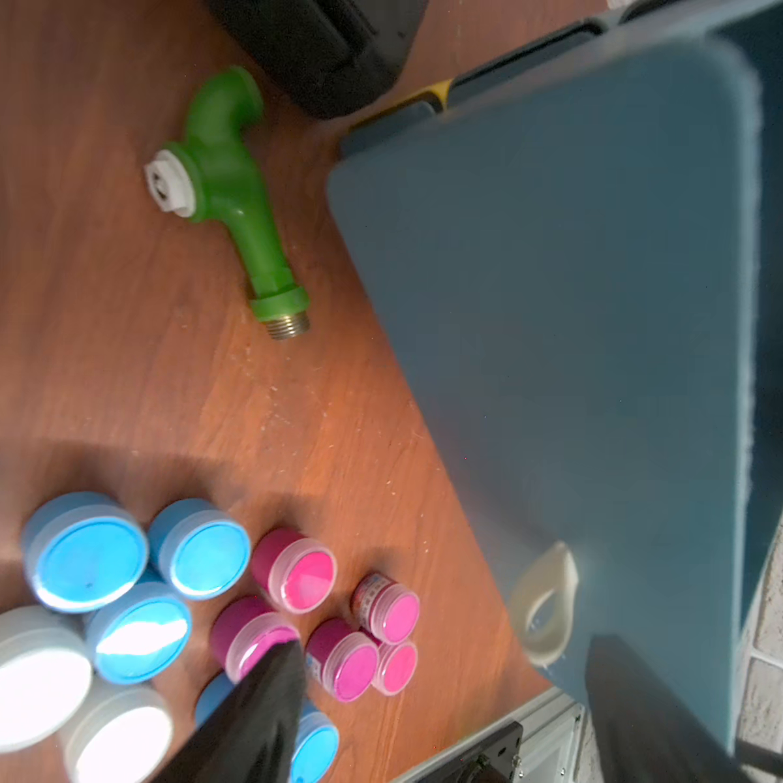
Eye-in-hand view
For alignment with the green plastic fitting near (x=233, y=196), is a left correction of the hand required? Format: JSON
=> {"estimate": true}
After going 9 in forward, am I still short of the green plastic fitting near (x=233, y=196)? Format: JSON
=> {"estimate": false}
